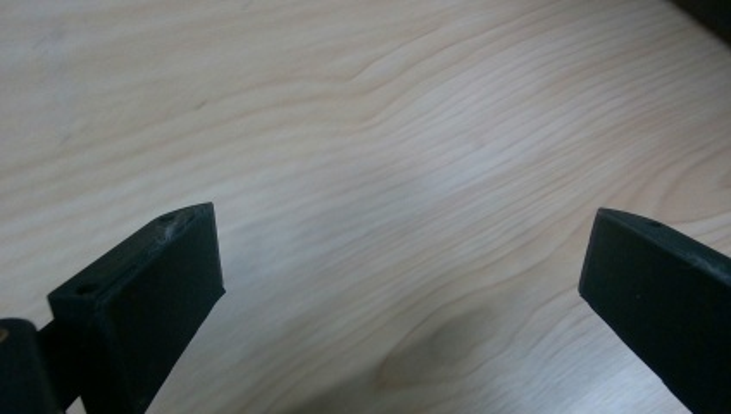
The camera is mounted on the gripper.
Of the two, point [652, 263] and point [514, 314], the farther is point [514, 314].
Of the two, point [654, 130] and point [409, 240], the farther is point [654, 130].
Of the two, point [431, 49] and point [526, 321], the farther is point [431, 49].
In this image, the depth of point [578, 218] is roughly 0.15 m.
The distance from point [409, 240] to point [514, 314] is 0.04 m.
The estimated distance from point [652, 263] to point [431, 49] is 0.15 m.
